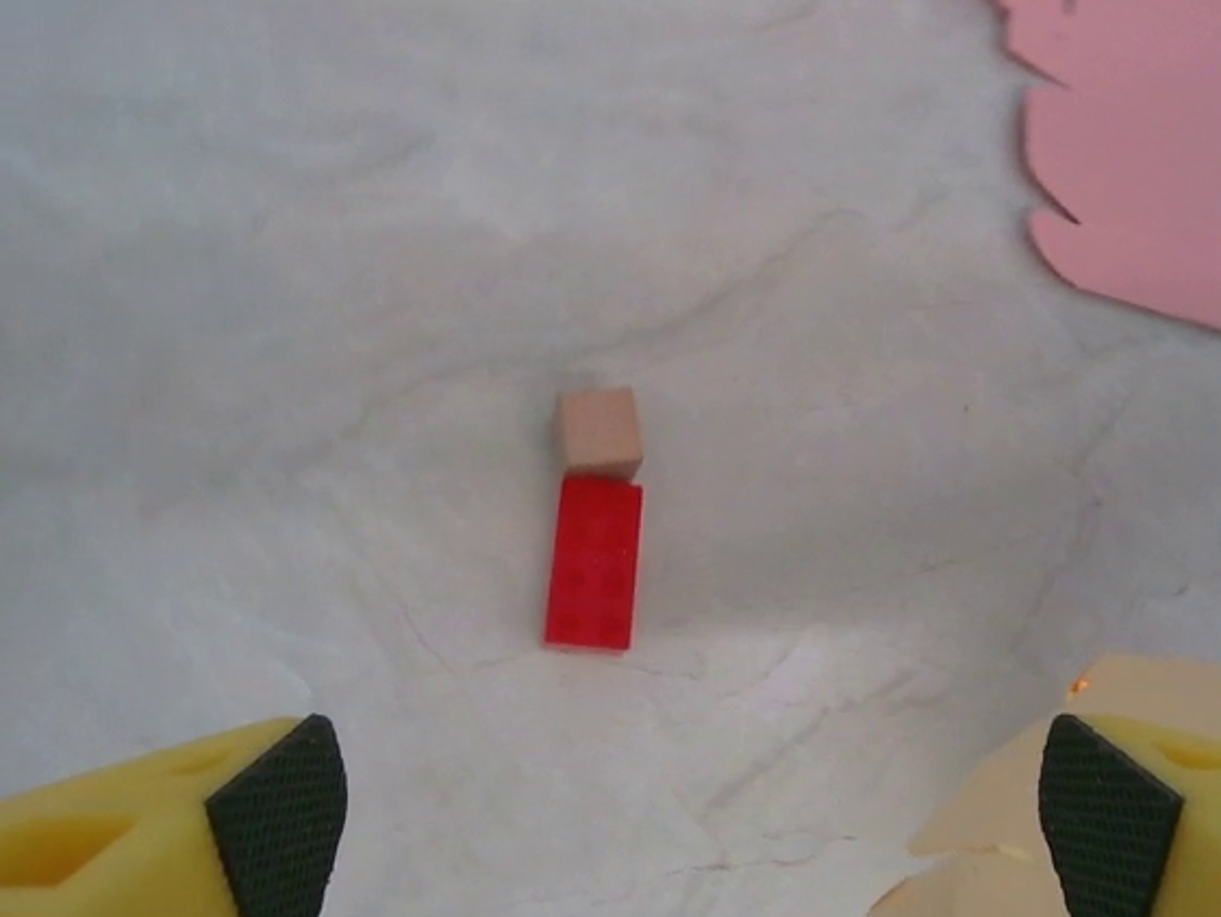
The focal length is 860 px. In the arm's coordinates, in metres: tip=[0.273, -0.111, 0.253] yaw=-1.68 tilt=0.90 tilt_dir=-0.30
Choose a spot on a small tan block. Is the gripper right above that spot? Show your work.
Small tan block: at (600, 431)
Where the gripper would land: (536, 802)
Gap right in the image ≈ 0.014 m
Gap up in the image ≈ 0.129 m
Image right, in the arm's axes = (cos(yaw), sin(yaw)) = (cos(-1.68), sin(-1.68)) = (-0.109, -0.994)
Image up, in the arm's axes = (-sin(yaw), cos(yaw)) = (0.994, -0.109)
Move = gap right × image right + gap up × image up = 0.014 × (-0.109, -0.994) + 0.129 × (0.994, -0.109) = (0.127, -0.028) m
Goal = tip + move = (0.273, -0.111) + (0.127, -0.028) = (0.400, -0.139) m
Length of the move = √(0.127² + (-0.028)²) = 0.130 m
Lined up (within 0.02 m)? 0.130 ≥ 0.02, so no
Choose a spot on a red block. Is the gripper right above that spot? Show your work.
Red block: at (594, 561)
Where the gripper would land: (536, 802)
Gap right in the image ≈ 0.014 m
Gap up in the image ≈ 0.082 m
Image right, in the arm's axes = (cos(yaw), sin(yaw)) = (cos(-1.68), sin(-1.68)) = (-0.109, -0.994)
Image up, in the arm's axes = (-sin(yaw), cos(yaw)) = (0.994, -0.109)
Move = gap right × image right + gap up × image up = 0.014 × (-0.109, -0.994) + 0.082 × (0.994, -0.109) = (0.080, -0.023) m
Goal = tip + move = (0.273, -0.111) + (0.080, -0.023) = (0.353, -0.134) m
Length of the move = √(0.080² + (-0.023)²) = 0.083 m
Lined up (within 0.02 m)? 0.083 ≥ 0.02, so no
